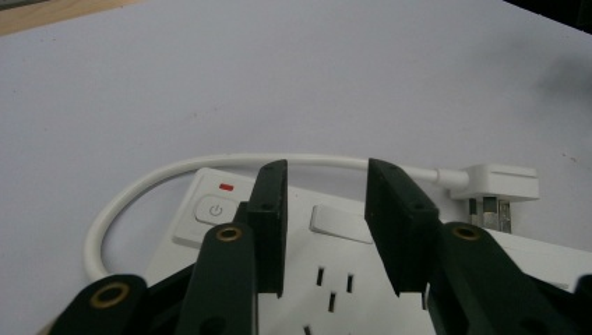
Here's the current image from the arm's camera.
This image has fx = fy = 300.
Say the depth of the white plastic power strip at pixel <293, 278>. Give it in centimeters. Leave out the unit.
12.6
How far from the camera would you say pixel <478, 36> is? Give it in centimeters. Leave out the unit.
32.3
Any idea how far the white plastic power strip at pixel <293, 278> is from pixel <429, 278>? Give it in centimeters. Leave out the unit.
6.3
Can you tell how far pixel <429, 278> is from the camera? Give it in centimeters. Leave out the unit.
7.7
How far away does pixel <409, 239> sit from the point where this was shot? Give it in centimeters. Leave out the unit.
7.5
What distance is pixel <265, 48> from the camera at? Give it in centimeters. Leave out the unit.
27.1
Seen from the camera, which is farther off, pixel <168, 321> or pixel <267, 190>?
pixel <267, 190>
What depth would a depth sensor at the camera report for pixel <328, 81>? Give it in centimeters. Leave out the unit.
25.0
